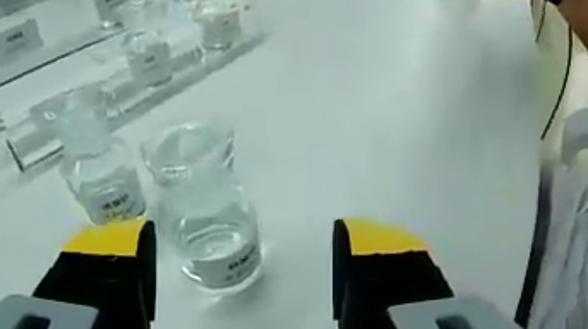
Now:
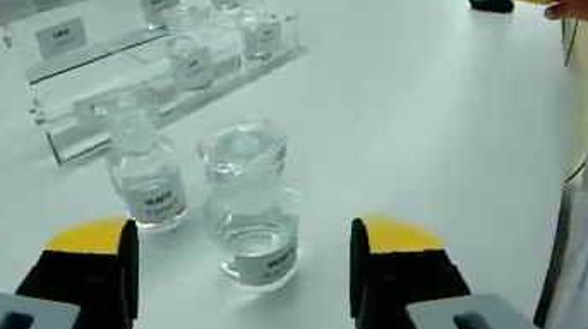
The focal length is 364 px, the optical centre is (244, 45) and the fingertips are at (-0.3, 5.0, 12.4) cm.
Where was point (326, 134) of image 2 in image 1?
[289, 124]
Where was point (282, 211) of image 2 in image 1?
[241, 208]
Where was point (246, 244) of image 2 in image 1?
[207, 245]
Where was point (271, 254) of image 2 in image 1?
[233, 255]
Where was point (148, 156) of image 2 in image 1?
[102, 159]
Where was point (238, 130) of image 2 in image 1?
[184, 128]
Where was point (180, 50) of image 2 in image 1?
[137, 46]
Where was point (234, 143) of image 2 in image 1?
[178, 143]
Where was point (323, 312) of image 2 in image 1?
[290, 314]
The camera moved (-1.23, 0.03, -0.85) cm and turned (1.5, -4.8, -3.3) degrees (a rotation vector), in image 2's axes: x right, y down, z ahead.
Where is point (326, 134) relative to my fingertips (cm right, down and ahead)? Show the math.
Same point in image 1: (289, 124)
Lens distortion: too large to triangulate
Estimated depth ≈ 30.2 cm
Right of the camera ≈ 7.1 cm
Down from the camera ≈ 7.7 cm
Offset = (right, down, depth) − fingertips = (7.1, 7.7, 30.2) − (-0.3, 5.0, 12.4) = (7.4, 2.7, 17.8) cm
If I closed now, would that point be between the fingertips? no
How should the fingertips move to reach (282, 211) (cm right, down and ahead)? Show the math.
Same point in image 1: (241, 208)
Lens distortion: too large to triangulate
Estimated depth ≈ 15.6 cm
Right of the camera ≈ 1.8 cm
Down from the camera ≈ 7.7 cm
Offset = (right, down, depth) − fingertips = (1.8, 7.7, 15.6) − (-0.3, 5.0, 12.4) = (2.1, 2.7, 3.2) cm
If I closed now, would that point be between the fingertips? no
